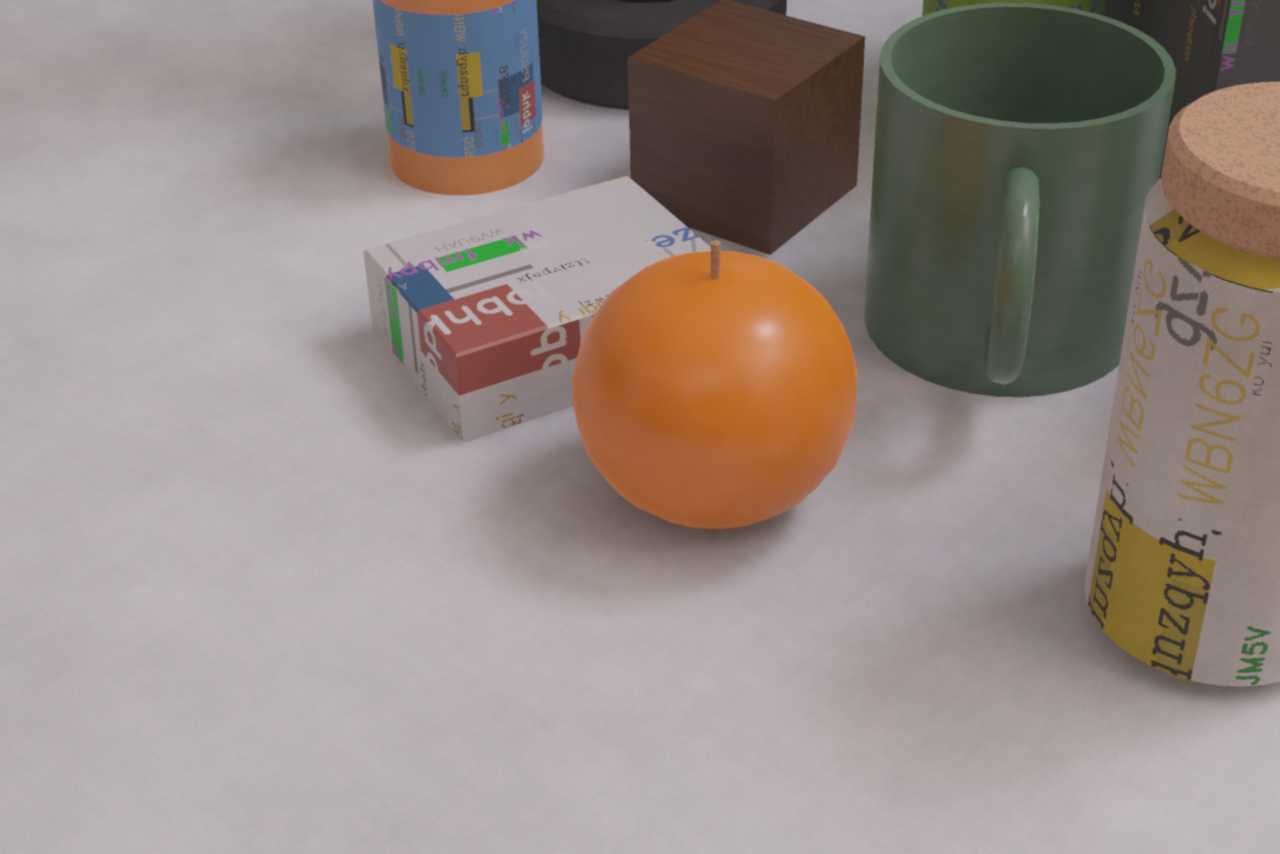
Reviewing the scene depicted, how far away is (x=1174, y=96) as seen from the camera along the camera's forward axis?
2.062 feet

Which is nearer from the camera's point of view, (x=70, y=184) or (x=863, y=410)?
(x=863, y=410)

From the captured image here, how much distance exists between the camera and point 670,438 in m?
0.47

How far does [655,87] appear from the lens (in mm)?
613

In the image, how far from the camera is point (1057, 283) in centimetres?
53.0

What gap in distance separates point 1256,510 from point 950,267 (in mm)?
144

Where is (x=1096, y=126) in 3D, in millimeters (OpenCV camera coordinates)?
(122, -80, 503)

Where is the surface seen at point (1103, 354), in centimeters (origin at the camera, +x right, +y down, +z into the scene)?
(13.7, -2.1, 55.4)

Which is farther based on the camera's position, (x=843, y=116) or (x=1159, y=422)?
(x=843, y=116)

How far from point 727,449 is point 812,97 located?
185 millimetres

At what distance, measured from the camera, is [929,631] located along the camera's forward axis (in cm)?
47.2

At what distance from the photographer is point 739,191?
0.61 m

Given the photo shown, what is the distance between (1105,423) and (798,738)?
15.7cm

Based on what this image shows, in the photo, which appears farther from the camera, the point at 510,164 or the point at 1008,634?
the point at 510,164

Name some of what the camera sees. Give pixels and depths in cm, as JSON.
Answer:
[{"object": "block", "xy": [747, 122], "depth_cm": 59.8}, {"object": "box", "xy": [513, 298], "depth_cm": 54.4}]

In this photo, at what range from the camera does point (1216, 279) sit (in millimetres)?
389

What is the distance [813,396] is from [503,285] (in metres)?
0.12

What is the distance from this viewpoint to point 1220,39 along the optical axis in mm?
585
